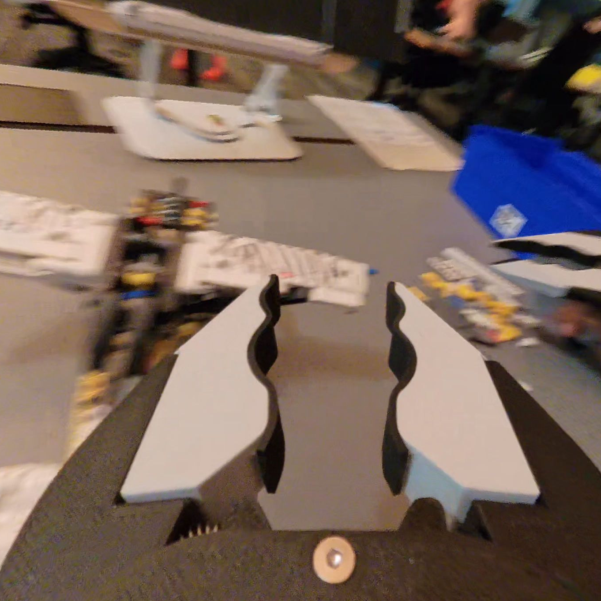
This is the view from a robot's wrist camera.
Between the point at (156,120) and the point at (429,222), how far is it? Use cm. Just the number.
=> 39.3
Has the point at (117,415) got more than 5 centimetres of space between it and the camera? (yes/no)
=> Yes
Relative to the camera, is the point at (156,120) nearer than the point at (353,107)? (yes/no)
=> Yes
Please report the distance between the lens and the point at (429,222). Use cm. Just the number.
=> 49.7
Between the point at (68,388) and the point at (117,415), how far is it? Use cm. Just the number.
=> 19.1
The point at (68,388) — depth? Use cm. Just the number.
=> 23.9
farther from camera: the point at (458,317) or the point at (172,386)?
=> point at (458,317)
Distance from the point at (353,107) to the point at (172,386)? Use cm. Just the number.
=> 82.4
